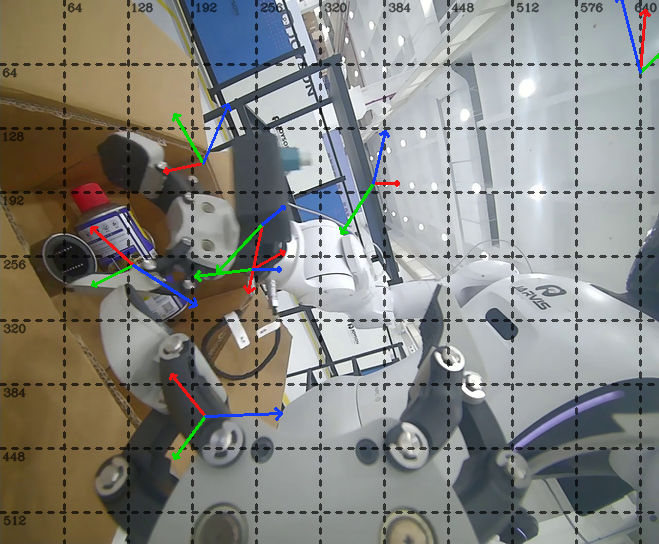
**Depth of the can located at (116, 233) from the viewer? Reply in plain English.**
The can located at (116, 233) is at a depth of 0.28 meters.

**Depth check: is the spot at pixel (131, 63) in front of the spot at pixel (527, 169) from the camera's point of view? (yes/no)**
yes

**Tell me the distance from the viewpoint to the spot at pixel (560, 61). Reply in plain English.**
The z-distance from the camera to the spot at pixel (560, 61) is 3.28 meters.

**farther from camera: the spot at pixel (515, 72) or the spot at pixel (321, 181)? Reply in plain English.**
Measured from the camera, the farther of the spot at pixel (515, 72) and the spot at pixel (321, 181) is the spot at pixel (515, 72).

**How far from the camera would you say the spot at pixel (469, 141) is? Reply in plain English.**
Looking through the camera, the spot at pixel (469, 141) is about 4.82 meters away.

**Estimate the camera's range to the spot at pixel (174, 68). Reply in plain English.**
In this image, the depth of the spot at pixel (174, 68) is roughly 0.29 meters.

